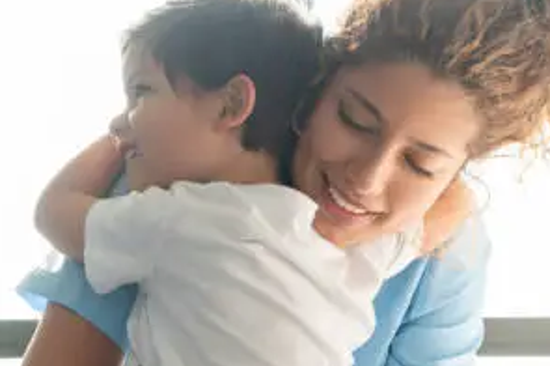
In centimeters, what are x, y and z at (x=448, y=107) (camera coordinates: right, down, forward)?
(19, -8, 137)

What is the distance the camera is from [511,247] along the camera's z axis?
2.55 metres

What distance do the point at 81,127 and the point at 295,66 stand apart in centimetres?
130

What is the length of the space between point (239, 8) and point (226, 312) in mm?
371

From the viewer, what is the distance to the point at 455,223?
60.3 inches

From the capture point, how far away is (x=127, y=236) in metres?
1.23

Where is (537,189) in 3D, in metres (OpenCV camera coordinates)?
(0.54, 0.01, 2.53)

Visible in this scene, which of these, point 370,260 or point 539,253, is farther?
point 539,253

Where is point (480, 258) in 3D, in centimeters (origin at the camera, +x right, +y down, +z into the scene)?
(28, 10, 165)

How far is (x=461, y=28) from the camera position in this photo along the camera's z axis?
1.34m

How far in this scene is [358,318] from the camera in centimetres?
132

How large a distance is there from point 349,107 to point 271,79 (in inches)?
3.7

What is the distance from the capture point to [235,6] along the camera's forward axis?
1.38m

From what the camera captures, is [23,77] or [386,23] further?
[23,77]

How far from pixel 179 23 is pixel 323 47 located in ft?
0.63

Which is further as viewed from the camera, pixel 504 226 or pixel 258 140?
pixel 504 226

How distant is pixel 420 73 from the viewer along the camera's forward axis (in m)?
1.36

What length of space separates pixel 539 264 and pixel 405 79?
4.19ft

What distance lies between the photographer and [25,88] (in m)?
2.65

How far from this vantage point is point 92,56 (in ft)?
8.64

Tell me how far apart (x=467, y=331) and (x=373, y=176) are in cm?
41
